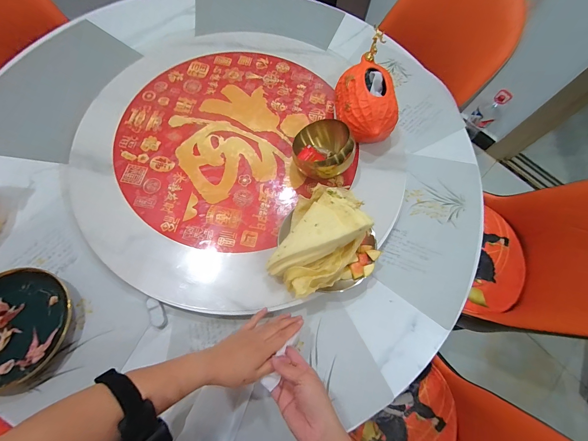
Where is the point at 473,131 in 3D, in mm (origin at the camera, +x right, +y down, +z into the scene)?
(1116, -551, 1684)

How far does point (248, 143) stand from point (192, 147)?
13.2 cm

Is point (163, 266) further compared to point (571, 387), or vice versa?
point (571, 387)

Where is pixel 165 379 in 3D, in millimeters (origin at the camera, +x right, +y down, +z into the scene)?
(-157, 194, 332)

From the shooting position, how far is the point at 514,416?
0.597 meters

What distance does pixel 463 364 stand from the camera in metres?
1.273

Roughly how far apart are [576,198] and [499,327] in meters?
0.455

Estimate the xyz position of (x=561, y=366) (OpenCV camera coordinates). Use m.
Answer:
(1.362, 0.745, 1.383)

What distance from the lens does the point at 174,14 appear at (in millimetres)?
843

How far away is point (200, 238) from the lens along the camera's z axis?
0.559 metres

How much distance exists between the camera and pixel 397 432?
72.7 centimetres

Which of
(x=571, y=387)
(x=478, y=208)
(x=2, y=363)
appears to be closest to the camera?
(x=2, y=363)

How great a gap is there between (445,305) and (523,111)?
5.115ft

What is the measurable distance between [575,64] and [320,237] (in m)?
1.649

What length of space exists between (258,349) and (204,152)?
44.8 cm

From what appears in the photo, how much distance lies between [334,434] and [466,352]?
1.260m

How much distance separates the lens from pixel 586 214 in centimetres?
77.0

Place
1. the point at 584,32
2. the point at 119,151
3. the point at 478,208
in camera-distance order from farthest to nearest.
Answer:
the point at 584,32, the point at 478,208, the point at 119,151

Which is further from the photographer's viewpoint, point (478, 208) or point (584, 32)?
point (584, 32)

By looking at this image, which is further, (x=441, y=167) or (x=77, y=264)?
(x=441, y=167)

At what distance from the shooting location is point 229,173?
2.035ft

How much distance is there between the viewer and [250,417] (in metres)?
0.477

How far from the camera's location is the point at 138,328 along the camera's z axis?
0.510 m
